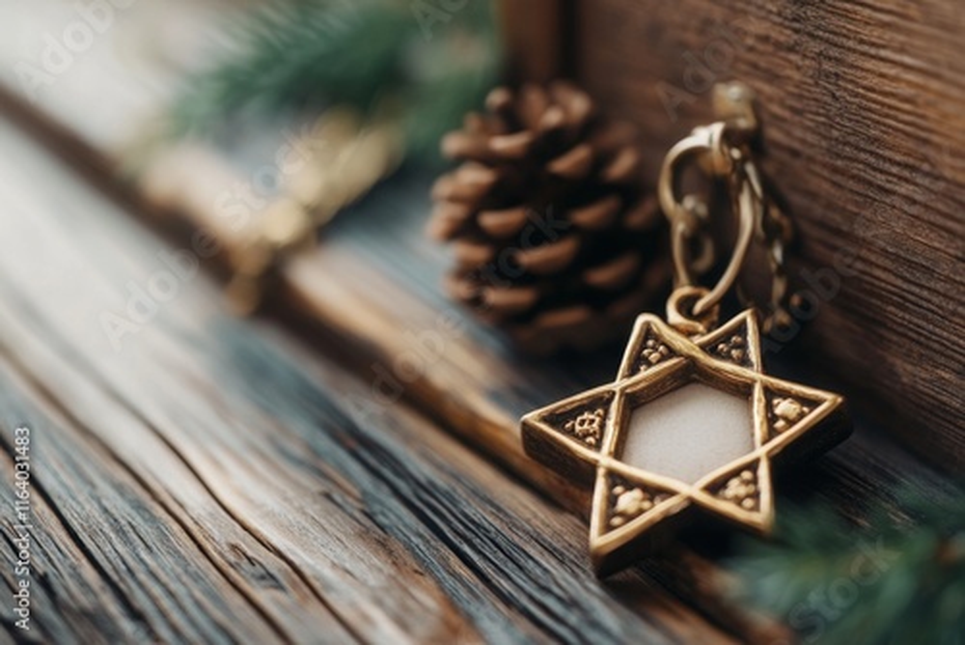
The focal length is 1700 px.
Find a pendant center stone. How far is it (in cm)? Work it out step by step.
Pixel: (689, 433)
Endpoints: (624, 448), (751, 418)
Apparent span = √((751 − 624)² + (448 − 418)²) = 130 px
Actual span ≈ 1.6 cm
Distance = focal length × actual span / apparent span = 1700 × 1.6 / 130 = 20.9 cm
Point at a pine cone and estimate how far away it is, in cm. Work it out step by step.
Pixel: (549, 219)
Endpoints: (508, 89), (587, 348)
Apparent span = √((587 − 508)² + (348 − 89)²) = 271 px
Actual span ≈ 3.9 cm
Distance = focal length × actual span / apparent span = 1700 × 3.9 / 271 = 24.5 cm
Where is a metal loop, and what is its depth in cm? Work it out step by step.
Pixel: (688, 219)
Endpoints: (709, 126), (709, 309)
Apparent span = 309 − 126 = 183 px
Actual span ≈ 2.4 cm
Distance = focal length × actual span / apparent span = 1700 × 2.4 / 183 = 22.3 cm
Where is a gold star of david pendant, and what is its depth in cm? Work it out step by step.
Pixel: (682, 437)
Endpoints: (558, 472), (836, 394)
Apparent span = √((836 − 558)² + (472 − 394)²) = 289 px
Actual span ≈ 3.6 cm
Distance = focal length × actual span / apparent span = 1700 × 3.6 / 289 = 21.2 cm
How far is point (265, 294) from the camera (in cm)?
27.8
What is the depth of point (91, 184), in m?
0.313
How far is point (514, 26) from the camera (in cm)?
26.0
